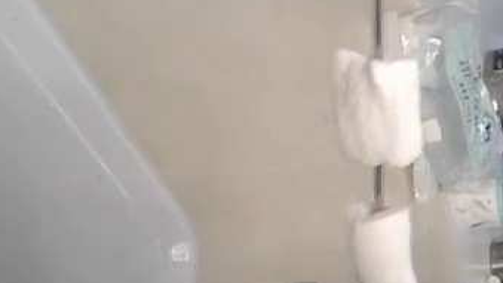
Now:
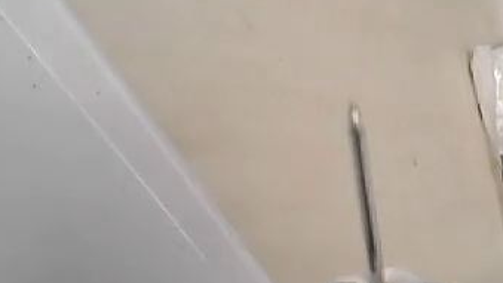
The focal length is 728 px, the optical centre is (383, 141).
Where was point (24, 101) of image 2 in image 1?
out of view
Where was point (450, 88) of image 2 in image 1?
[359, 50]
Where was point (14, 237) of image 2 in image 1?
out of view
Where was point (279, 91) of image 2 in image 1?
[195, 36]
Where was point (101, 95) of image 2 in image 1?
[20, 21]
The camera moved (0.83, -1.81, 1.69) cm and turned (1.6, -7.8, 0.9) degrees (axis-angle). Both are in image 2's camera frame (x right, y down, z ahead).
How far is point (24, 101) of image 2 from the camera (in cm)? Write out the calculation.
In image 1: out of view, so can't triangulate
Depth ~ 25.1 cm
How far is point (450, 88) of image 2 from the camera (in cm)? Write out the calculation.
In image 1: (359, 50)
Lens distortion: small
Without the rotation = (359, 50) rotated by (-1.6, 7.8, -0.9) degrees = (457, 70)
Shift in y = 70 - 88 = -18 px
Pixels from centre = 70 - 141 = -71 px
Depth = (focal length * move down - pixels from centre * move ahead) / shift = (728 * (-1.81) - (-71) * 1.69) / (-18) = (-1317.68 - (-119.99)) / (-18) = -1197.69 / (-18) = 66.5 cm
